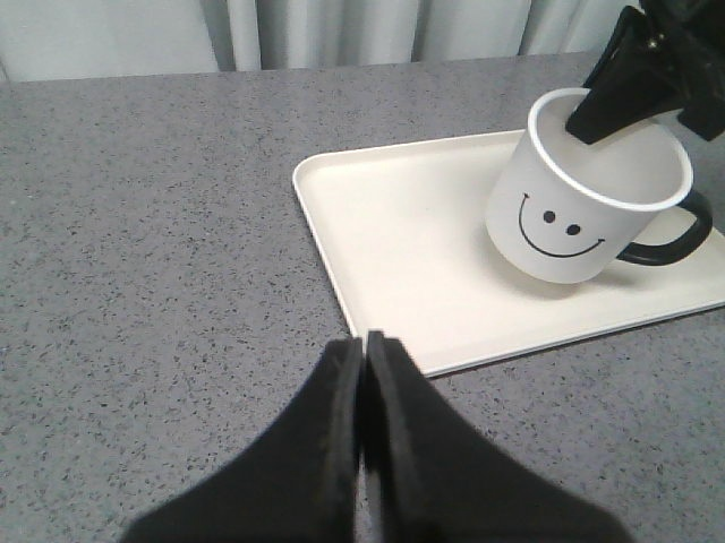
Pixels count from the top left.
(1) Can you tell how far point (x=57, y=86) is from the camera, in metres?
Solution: Maybe 0.513 metres.
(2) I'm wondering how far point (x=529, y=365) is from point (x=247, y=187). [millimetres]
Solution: Straight line: 246 millimetres.
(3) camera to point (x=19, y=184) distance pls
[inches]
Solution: I'd say 16.2 inches.
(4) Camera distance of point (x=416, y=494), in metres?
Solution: It's about 0.064 metres away.
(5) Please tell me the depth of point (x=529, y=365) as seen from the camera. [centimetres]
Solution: Somewhere near 33.4 centimetres.
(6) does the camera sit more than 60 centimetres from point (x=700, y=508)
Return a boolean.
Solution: false
